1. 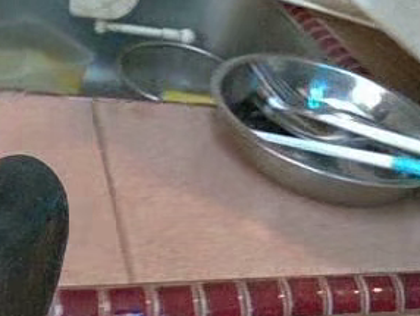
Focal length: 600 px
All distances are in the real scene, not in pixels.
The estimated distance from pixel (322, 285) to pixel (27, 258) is 19.6 cm.
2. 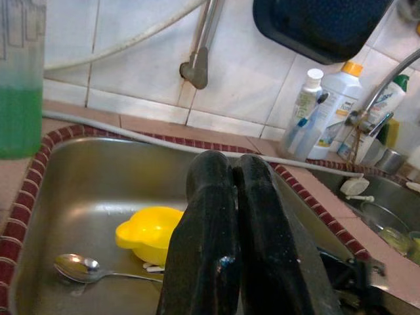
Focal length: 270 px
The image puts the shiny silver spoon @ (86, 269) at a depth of 35.5 cm.
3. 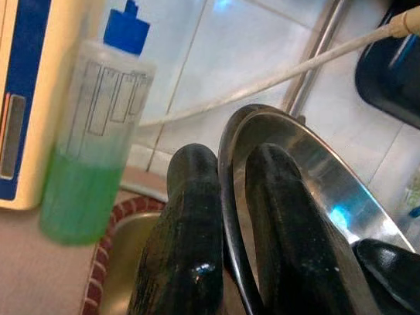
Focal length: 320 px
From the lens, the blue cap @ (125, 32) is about 22.6 cm away.
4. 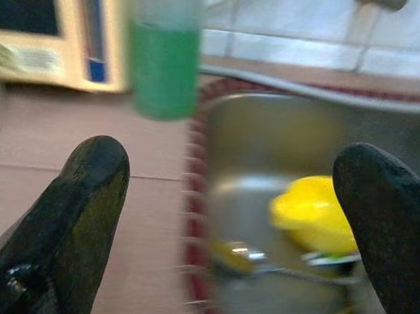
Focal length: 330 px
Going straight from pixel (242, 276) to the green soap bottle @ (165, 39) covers 24.6 cm.
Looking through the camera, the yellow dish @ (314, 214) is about 36.9 cm away.
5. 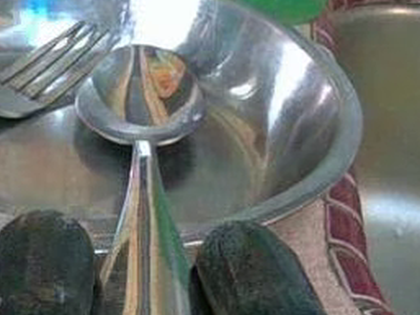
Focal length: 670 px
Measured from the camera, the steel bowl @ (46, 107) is 22.3 cm away.
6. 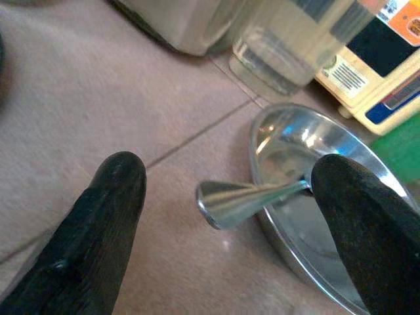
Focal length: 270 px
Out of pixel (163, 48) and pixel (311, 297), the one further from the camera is pixel (163, 48).
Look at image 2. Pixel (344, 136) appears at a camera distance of 73.2 cm.
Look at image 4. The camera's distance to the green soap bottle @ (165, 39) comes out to 25.0 cm.
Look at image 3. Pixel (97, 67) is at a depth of 21.7 cm.
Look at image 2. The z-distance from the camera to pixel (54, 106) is 42.7 cm.
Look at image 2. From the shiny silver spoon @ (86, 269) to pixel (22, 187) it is 15.4 cm.
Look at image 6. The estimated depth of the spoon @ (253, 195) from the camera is 13.7 cm.
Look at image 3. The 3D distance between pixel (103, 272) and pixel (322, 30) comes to 40.9 cm.
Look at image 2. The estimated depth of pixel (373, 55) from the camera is 62.2 cm.
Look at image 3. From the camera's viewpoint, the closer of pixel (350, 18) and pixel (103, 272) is pixel (103, 272).
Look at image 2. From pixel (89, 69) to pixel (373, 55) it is 62.2 cm.
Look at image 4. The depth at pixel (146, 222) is 20.0 cm.
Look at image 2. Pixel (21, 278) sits 20.7 cm from the camera.
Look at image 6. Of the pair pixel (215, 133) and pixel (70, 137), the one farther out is pixel (215, 133).
